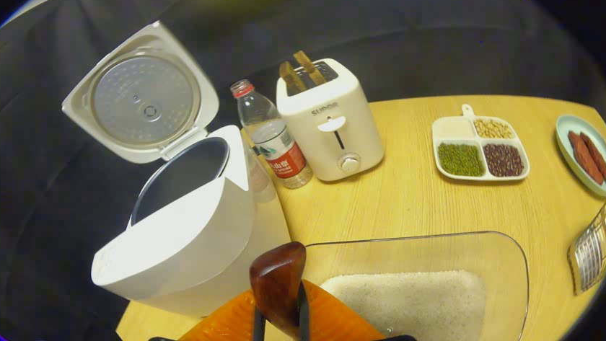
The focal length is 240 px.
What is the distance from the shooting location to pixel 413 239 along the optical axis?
0.257 metres

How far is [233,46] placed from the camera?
516mm

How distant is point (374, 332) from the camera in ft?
0.247

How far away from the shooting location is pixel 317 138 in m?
0.327

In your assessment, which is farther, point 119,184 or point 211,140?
point 119,184

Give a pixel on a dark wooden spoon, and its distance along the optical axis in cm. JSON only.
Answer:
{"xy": [278, 275], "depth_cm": 8.8}

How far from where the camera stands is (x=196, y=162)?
37.0 cm

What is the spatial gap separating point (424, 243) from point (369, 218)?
3.51 inches

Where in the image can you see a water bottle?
(274, 138)

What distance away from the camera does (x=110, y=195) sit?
74.1 cm

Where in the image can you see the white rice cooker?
(177,250)

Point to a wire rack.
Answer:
[595,250]

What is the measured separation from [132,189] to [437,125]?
3.357 feet

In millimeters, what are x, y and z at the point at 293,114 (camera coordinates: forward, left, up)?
(308, 12, 88)

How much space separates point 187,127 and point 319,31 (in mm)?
408

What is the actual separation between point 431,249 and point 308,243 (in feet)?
0.563

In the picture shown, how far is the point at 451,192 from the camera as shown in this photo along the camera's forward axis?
280mm

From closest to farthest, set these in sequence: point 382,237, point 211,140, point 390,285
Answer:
point 390,285
point 382,237
point 211,140

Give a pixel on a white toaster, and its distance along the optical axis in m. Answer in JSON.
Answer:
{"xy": [330, 120], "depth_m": 0.300}

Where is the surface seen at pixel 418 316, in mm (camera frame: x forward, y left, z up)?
(174, -128, -167)

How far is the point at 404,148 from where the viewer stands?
1.248 feet

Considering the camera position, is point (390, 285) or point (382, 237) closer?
point (390, 285)
